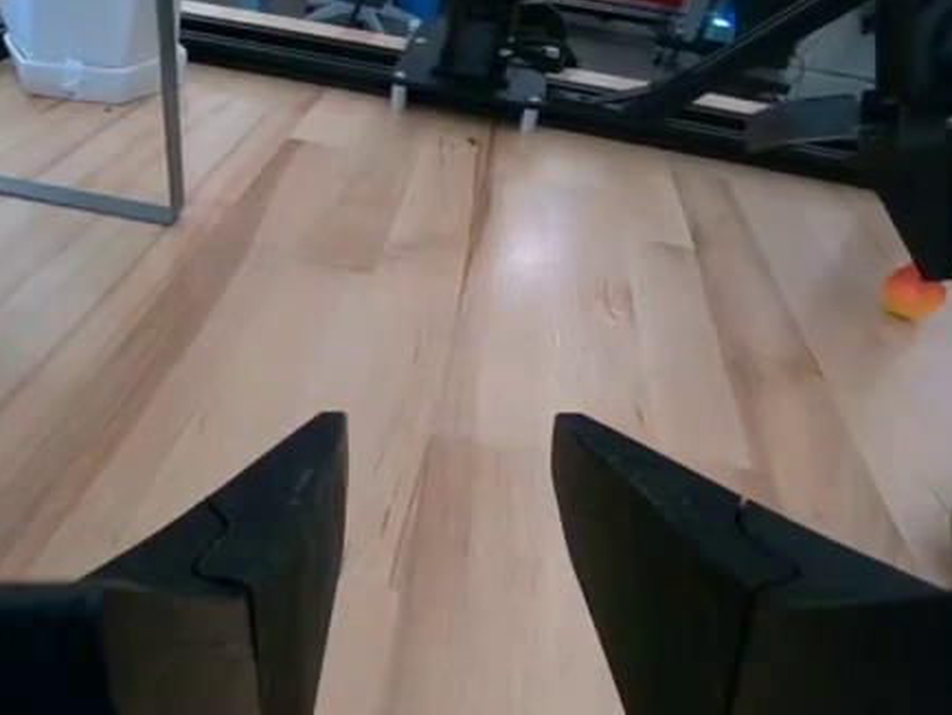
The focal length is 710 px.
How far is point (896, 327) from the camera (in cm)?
39.4
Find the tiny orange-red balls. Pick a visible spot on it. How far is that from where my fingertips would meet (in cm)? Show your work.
Where the fingertips would meet: at (455, 450), depth ≈ 11.0 cm
Tiny orange-red balls: at (911, 292), depth ≈ 40.0 cm
Ahead = object depth - fingertip depth = 40.0 - 11.0 = 29.0 cm
Right of the fingertips ≈ 28.7 cm
Down from the fingertips ≈ -3.8 cm
Total distance = √(ahead² + right² + down²) = √(29.0² + 28.7² + (-3.8)²) = 41.0 cm
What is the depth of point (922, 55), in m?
0.337
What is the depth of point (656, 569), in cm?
7.4
